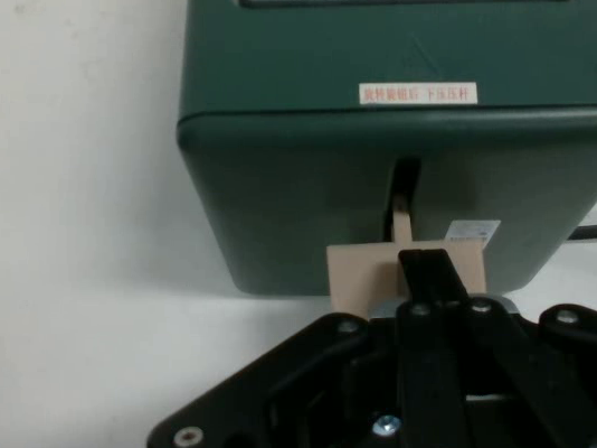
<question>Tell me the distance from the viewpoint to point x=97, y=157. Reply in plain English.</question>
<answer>About 349 millimetres from the camera.</answer>
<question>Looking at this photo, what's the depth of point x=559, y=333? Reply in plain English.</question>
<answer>I'd say 143 millimetres.</answer>
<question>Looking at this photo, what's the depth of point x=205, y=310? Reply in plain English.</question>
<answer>Around 316 millimetres.</answer>
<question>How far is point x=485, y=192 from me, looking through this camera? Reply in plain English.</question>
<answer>Looks like 198 millimetres.</answer>
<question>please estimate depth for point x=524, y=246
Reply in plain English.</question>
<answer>Approximately 243 millimetres.</answer>
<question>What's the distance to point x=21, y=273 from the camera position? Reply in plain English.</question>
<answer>Somewhere near 327 millimetres.</answer>
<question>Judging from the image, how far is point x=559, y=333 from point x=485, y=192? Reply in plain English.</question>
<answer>Estimated: 64 millimetres.</answer>
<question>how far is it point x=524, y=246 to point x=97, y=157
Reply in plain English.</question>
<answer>approx 217 millimetres</answer>
